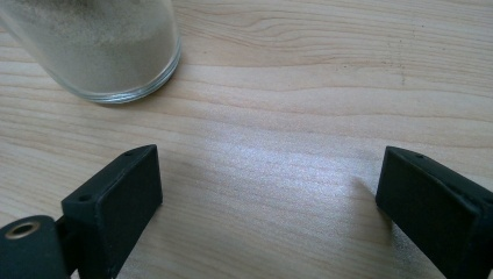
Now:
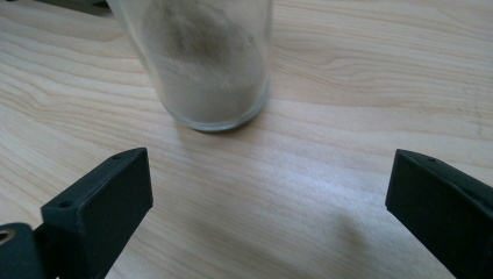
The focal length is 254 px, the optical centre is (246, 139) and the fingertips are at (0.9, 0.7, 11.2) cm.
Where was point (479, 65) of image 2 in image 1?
[402, 19]
